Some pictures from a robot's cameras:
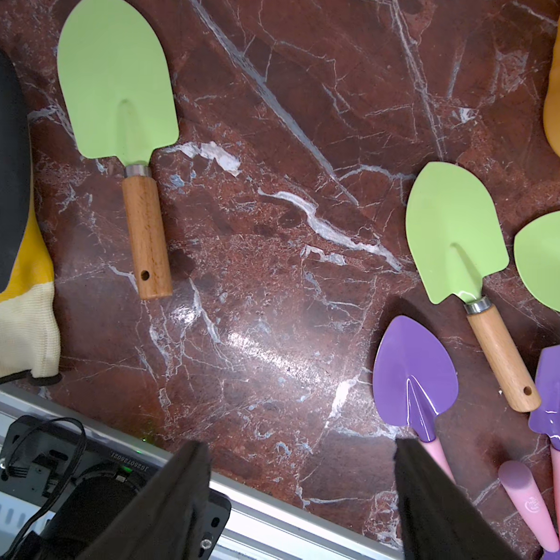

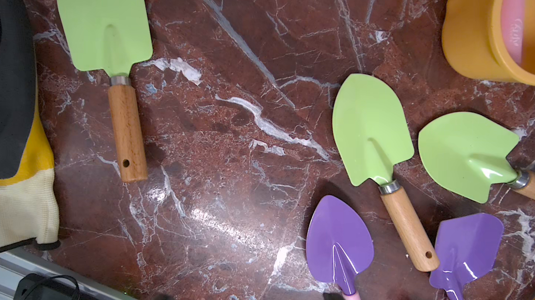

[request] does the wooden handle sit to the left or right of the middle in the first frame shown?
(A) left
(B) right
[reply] A
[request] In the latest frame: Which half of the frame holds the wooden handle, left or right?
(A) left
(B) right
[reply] A
